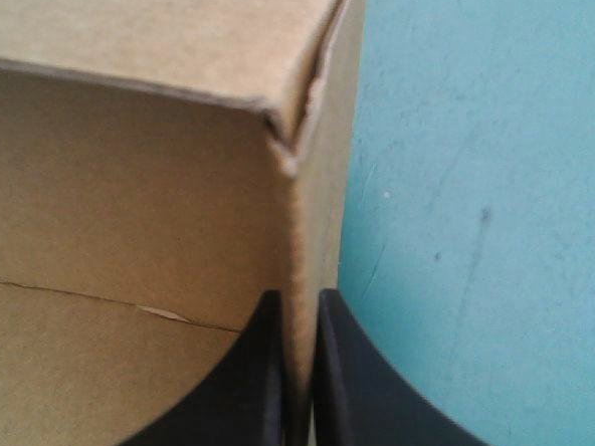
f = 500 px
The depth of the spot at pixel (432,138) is 305 mm.
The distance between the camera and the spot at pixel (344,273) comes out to 303 mm.
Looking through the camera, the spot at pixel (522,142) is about 298 mm away.
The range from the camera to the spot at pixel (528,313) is 287 mm.
